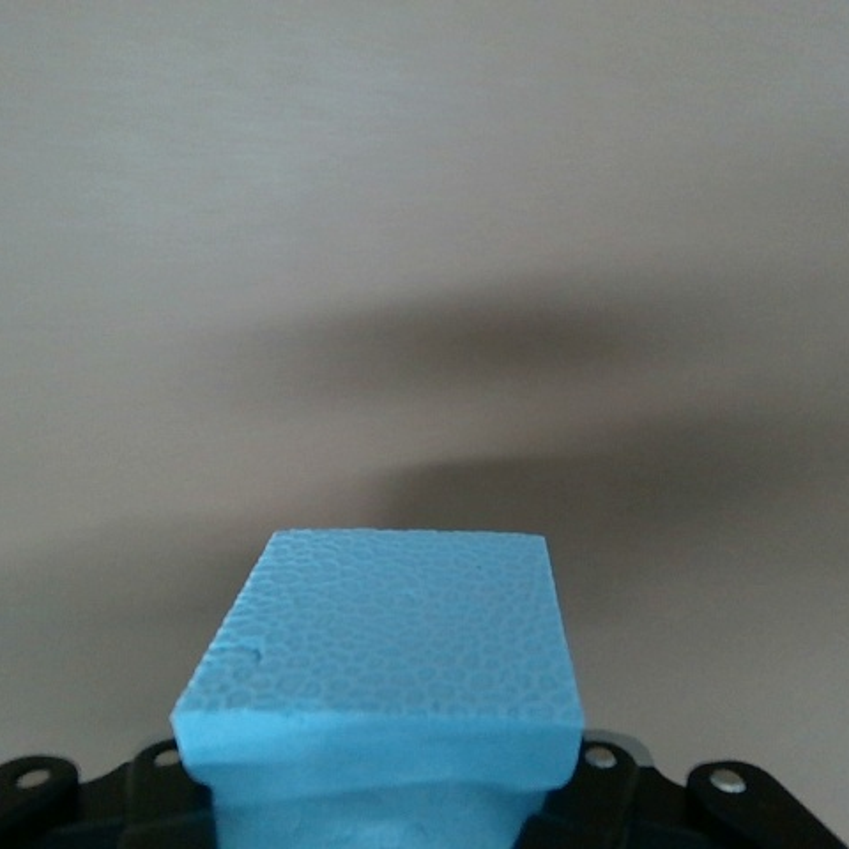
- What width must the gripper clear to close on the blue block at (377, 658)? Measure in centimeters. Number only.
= 6.1
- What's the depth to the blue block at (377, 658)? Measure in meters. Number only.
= 0.113
